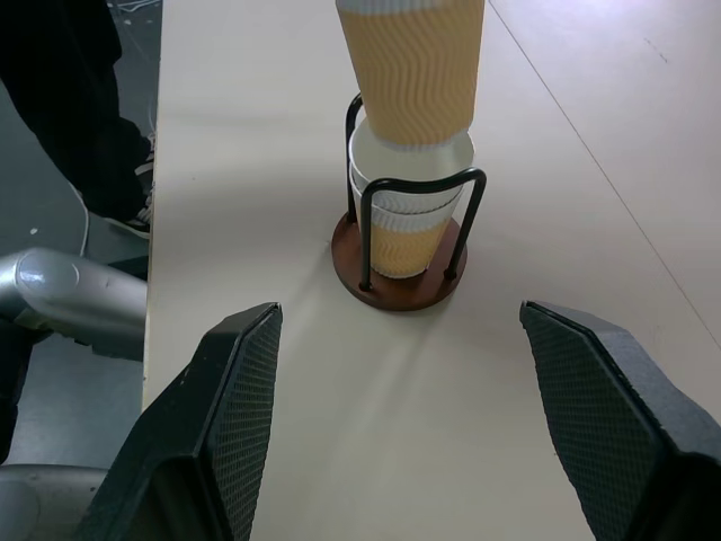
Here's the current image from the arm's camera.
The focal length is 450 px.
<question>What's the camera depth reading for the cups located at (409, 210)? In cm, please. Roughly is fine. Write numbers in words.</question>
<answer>twenty-five centimetres</answer>
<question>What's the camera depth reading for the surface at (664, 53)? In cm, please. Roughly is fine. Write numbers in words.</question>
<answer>fifty-one centimetres</answer>
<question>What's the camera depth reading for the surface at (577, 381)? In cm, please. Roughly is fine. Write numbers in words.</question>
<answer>eight centimetres</answer>
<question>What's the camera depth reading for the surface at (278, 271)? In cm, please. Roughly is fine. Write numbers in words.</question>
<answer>thirty-five centimetres</answer>
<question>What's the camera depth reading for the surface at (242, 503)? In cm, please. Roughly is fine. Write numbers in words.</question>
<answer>seven centimetres</answer>
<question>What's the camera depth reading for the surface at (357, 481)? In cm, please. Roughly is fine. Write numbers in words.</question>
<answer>twenty-eight centimetres</answer>
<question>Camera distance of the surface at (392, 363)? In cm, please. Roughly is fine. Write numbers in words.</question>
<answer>thirty-two centimetres</answer>
